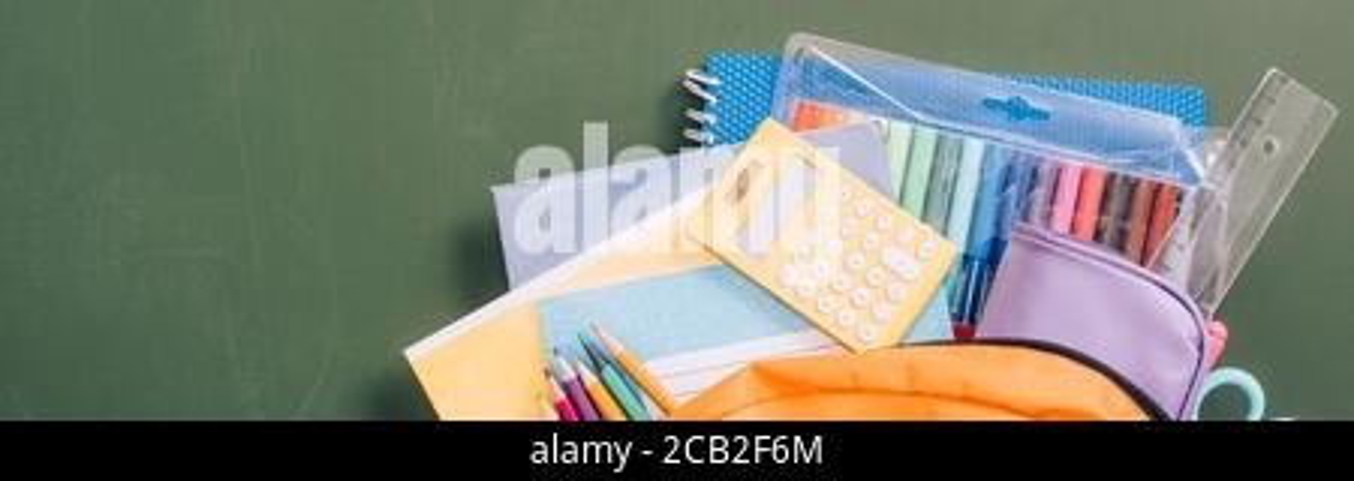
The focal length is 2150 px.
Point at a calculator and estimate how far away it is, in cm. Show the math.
Location: (822, 242)
Opposite edges: (723, 175), (925, 308)
Size in the image = √((925 - 723)² + (308 - 175)²) = 242 px
Actual size ≈ 10.7 cm
Depth = focal length · actual size / size in the image = 2150 · 10.7 / 242 = 95.1 cm
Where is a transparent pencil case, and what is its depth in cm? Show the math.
Location: (1000, 154)
Opposite edges: (777, 85), (1177, 208)
Size in the image = √((1177 - 777)² + (208 - 85)²) = 418 px
Actual size ≈ 19.2 cm
Depth = focal length · actual size / size in the image = 2150 · 19.2 / 418 = 98.8 cm
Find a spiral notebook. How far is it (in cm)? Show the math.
Location: (756, 94)
Opposite edges: (696, 94), (1202, 94)
Size in the image = 1202 - 696 = 506 px
Actual size ≈ 23.2 cm
Depth = focal length · actual size / size in the image = 2150 · 23.2 / 506 = 98.6 cm
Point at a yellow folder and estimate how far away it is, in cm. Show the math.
Location: (513, 329)
Opposite edges: (428, 398), (702, 196)
Size in the image = √((702 - 428)² + (398 - 196)²) = 340 px
Actual size ≈ 15.0 cm
Depth = focal length · actual size / size in the image = 2150 · 15.0 / 340 = 94.9 cm
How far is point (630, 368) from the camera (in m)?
0.930
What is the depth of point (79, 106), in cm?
95.5
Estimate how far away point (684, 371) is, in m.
0.949
